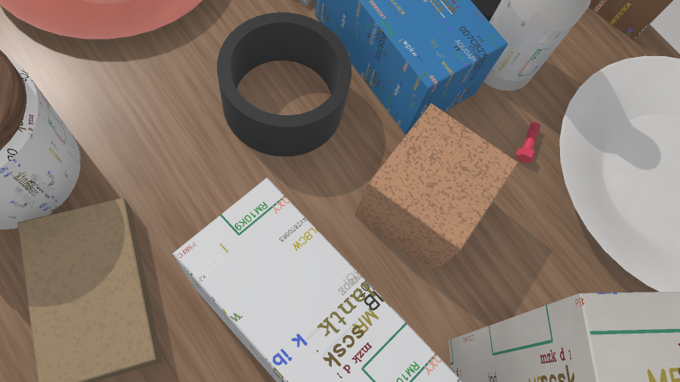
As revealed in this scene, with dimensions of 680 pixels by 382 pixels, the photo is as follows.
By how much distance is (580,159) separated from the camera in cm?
42.8

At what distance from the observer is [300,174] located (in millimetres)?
412

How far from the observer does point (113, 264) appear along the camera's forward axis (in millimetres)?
350

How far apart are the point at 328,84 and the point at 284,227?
17.6 cm

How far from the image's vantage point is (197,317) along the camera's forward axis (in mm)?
367

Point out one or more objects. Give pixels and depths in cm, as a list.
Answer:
- bolt [528,144]: 43.3 cm
- box [435,188]: 35.1 cm

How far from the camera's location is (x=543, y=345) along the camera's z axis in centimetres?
24.8

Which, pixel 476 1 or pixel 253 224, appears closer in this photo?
pixel 253 224

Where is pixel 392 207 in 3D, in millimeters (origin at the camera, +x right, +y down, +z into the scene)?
(33, 10, 352)

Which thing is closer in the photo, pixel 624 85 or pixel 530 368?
pixel 530 368

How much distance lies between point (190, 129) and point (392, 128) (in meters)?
0.154

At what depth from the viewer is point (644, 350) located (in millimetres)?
213

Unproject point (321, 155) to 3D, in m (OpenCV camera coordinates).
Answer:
(-0.014, -0.027, 0.419)

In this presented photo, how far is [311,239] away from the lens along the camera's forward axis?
11.60 inches

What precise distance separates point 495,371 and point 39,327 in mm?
266

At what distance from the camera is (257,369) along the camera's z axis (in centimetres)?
35.9

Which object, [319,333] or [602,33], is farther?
[602,33]

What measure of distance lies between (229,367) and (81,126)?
0.673 ft
